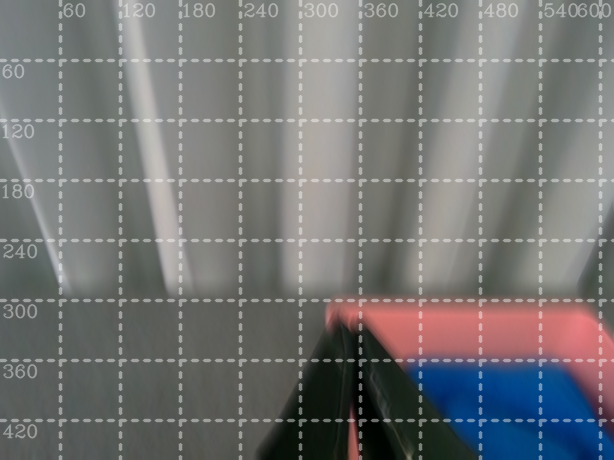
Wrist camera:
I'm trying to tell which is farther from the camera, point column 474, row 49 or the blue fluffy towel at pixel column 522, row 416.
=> point column 474, row 49
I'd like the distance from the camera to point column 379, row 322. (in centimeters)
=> approximately 41.5cm
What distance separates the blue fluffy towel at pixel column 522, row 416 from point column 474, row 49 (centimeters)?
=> approximately 34.0cm
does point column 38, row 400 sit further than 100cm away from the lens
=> no
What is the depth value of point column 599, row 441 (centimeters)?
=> approximately 33.5cm
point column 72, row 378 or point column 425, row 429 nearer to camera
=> point column 425, row 429
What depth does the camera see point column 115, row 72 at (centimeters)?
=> approximately 46.9cm
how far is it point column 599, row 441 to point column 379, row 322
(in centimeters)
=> approximately 19.3cm
